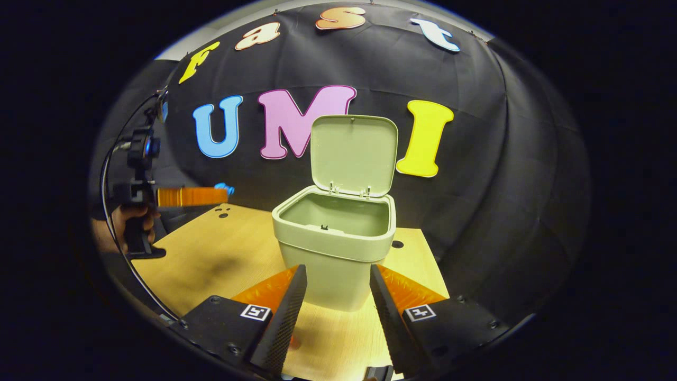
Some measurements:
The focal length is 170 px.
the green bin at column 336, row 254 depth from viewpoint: 22.9 cm
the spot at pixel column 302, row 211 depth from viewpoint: 39.6 cm
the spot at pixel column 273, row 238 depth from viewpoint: 60.8 cm
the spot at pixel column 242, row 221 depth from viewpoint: 70.0 cm
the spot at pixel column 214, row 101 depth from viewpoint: 45.4 cm
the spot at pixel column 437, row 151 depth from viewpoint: 47.7 cm
